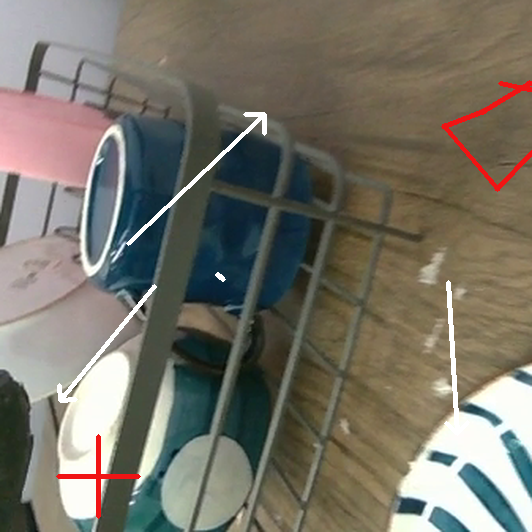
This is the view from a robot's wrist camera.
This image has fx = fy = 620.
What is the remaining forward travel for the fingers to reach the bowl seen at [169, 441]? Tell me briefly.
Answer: 5 inches ahead.
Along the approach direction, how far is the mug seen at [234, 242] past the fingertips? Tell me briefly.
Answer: Approximately 6 inches.
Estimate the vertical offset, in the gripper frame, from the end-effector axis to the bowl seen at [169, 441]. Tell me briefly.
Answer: Approximately 5 inches down.
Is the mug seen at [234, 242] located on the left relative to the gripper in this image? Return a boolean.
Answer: True
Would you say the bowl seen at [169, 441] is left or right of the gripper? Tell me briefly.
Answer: Left, that's it.
